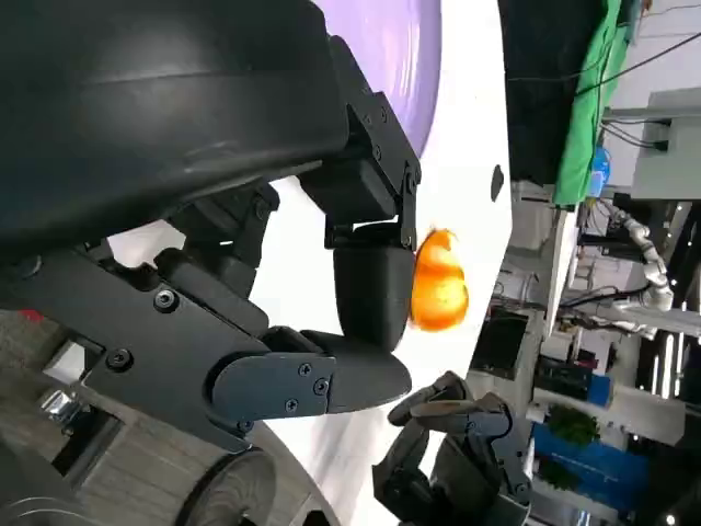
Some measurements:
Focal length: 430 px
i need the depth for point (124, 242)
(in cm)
About 16.5 centimeters.
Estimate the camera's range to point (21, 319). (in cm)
About 68.7 centimeters.
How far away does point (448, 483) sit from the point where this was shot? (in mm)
About 244 millimeters.
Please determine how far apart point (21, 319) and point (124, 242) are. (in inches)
About 27.4 inches.
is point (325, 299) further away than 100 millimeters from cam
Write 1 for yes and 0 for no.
1
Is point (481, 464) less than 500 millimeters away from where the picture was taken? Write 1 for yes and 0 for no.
1
